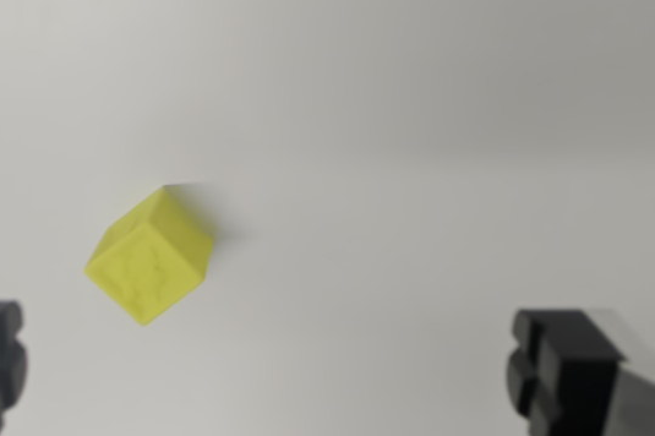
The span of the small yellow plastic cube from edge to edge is 8.2 cm.
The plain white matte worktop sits 38.4 cm from the camera.
